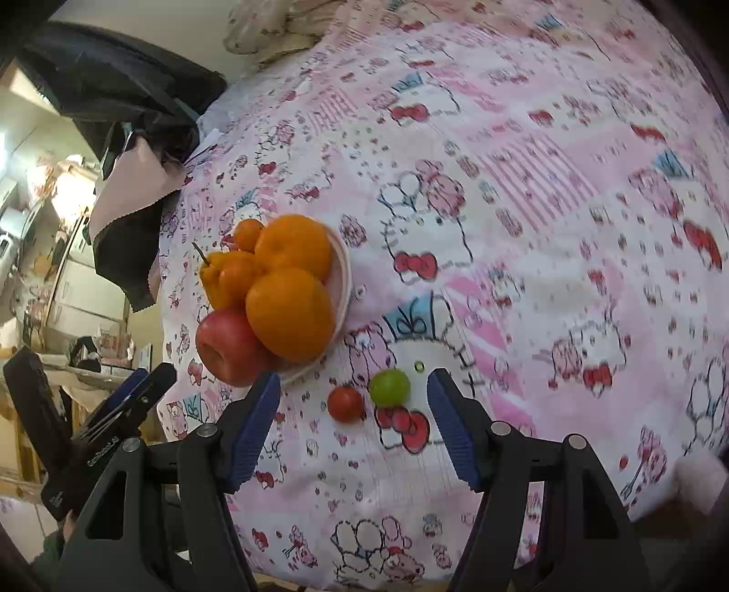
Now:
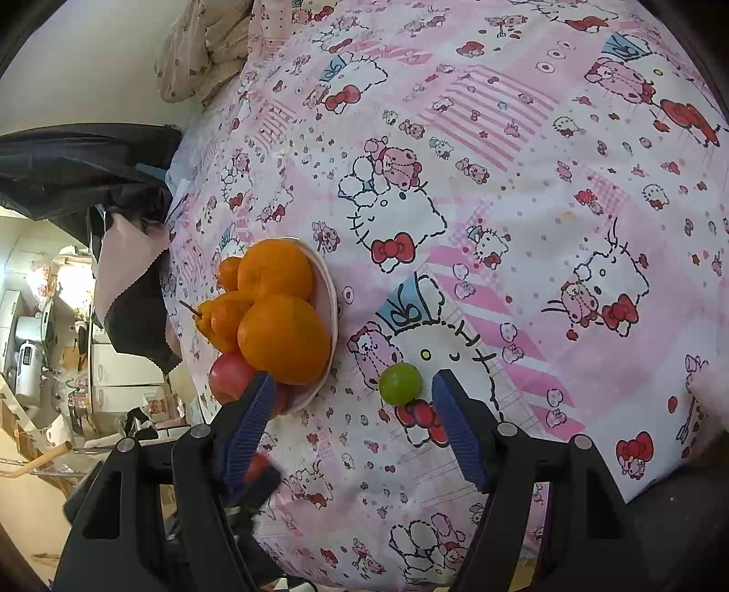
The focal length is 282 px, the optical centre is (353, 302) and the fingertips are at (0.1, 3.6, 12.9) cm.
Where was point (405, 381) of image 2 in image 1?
[395, 385]
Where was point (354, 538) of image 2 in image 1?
[294, 526]
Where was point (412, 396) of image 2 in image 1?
[397, 401]
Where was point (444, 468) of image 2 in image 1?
[409, 475]
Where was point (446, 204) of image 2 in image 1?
[476, 242]
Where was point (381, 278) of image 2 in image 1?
[398, 287]
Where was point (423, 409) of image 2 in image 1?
[402, 416]
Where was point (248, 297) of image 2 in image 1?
[264, 262]
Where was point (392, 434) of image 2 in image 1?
[364, 432]
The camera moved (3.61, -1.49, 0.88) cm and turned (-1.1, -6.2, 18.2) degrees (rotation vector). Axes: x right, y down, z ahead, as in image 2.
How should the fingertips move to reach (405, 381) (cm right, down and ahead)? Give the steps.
Same point in image 1: (395, 385)
Lens distortion: small
Corrected for the turn = (395, 385) rotated by (1.1, 6.2, -18.2) degrees = (450, 359)
Shift in x = 450 − 405 = 45 px
Pixels from centre = 450 − 353 = 97 px
Depth = (focal length × move right − pixels from centre × move ahead) / shift = (282 × 3.61 − 97 × 0.88) / 45 = (1018.02 − 85.36) / 45 = 932.66 / 45 = 20.7 cm
Right of the camera ≈ 4.0 cm
Down from the camera ≈ 6.1 cm
From the fingertips = (right, down, depth) − fingertips = (4.0, 6.1, 20.7) − (0.1, 3.6, 12.9) = (3.9, 2.5, 7.8) cm
Would closing now pinch that exact spot? no
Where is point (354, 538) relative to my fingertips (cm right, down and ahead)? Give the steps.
Same point in image 1: (294, 526)
Lens distortion: too large to triangulate
Estimated depth ≈ 21.6 cm
Right of the camera ≈ 0.2 cm
Down from the camera ≈ 24.6 cm
From the fingertips = (right, down, depth) − fingertips = (0.2, 24.6, 21.6) − (0.1, 3.6, 12.9) = (0.1, 21.0, 8.7) cm
Would closing now pinch that exact spot? no
